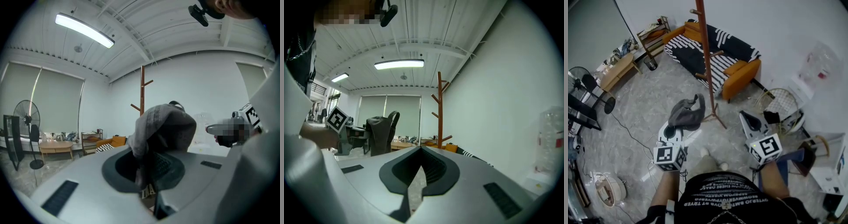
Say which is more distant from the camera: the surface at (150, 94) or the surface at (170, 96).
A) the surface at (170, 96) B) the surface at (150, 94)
B
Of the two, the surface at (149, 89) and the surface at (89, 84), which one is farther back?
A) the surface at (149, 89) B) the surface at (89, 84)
B
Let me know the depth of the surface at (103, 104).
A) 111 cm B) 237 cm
B
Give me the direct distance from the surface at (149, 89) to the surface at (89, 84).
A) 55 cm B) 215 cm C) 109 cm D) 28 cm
B
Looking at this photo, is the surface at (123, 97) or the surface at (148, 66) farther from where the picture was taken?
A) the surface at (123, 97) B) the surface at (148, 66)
A
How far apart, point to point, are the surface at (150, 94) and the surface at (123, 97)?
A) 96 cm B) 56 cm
A
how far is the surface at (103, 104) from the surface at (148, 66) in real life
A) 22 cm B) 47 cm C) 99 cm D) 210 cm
D
